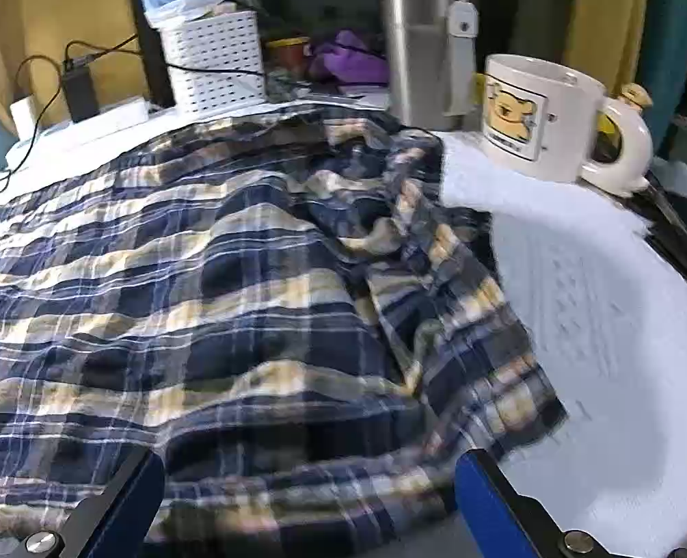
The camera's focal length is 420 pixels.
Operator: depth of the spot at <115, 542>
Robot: Close to 6.5 cm.
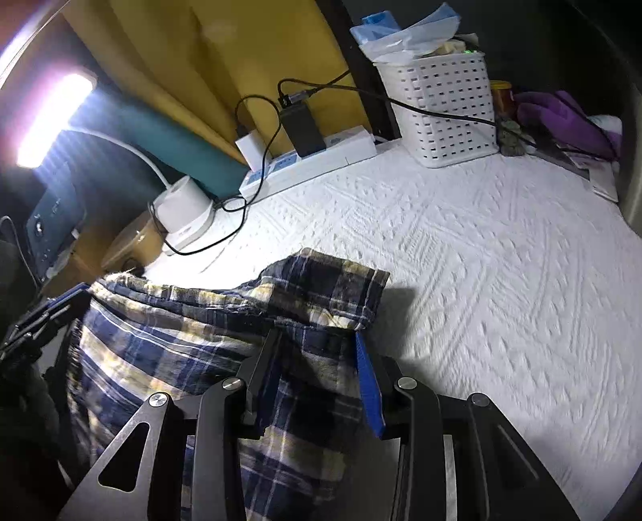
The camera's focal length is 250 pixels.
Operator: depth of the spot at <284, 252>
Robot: Close to 22.5 cm.
